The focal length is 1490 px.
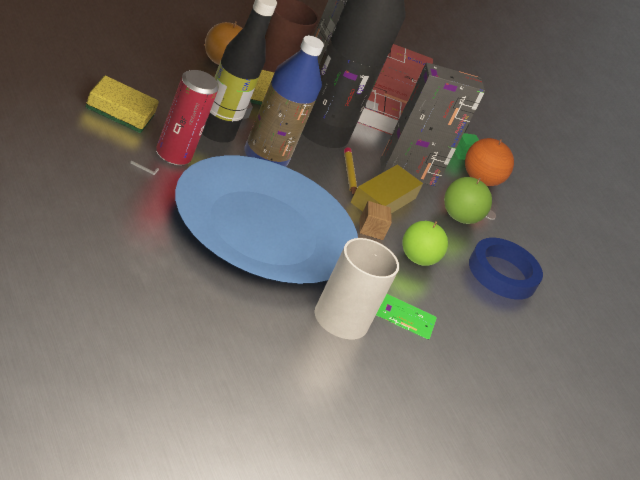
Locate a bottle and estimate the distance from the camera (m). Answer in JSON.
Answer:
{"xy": [287, 105], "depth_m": 2.116}

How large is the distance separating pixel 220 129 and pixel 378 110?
0.305 metres

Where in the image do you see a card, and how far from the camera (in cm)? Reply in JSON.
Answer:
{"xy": [407, 316], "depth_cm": 202.8}

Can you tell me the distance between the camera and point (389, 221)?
2125mm

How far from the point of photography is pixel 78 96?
7.059ft

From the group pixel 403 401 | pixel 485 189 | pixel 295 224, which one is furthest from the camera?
pixel 485 189

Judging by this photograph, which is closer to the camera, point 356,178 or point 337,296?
point 337,296

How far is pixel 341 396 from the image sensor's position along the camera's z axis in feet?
6.091

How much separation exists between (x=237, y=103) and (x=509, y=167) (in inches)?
18.04

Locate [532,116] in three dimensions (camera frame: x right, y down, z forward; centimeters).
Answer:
(36.9, -21.5, 259.3)

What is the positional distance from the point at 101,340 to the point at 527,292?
673 mm

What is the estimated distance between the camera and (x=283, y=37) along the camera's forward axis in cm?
233.5

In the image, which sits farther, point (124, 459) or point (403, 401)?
point (403, 401)

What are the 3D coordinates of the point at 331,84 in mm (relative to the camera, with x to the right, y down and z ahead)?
(17, -232, 2222)

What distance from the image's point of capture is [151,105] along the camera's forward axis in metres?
2.148

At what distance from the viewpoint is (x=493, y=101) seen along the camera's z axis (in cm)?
258.4

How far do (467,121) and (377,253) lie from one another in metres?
0.376

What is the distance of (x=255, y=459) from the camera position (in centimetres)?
172.0

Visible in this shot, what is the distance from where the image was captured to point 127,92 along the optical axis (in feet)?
7.059
